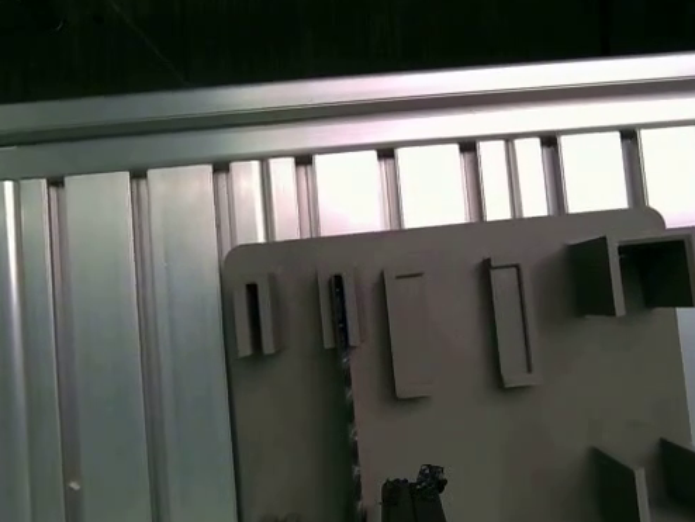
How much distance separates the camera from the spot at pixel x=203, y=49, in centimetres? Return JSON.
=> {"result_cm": 110.4}
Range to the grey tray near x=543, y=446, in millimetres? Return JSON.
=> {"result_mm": 249}
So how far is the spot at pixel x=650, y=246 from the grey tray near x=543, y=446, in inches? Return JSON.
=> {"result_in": 4.0}
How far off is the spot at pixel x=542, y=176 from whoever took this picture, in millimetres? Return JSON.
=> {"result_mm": 265}
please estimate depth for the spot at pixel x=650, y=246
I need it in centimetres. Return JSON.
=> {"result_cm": 23.5}
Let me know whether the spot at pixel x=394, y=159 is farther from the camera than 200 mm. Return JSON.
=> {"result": true}
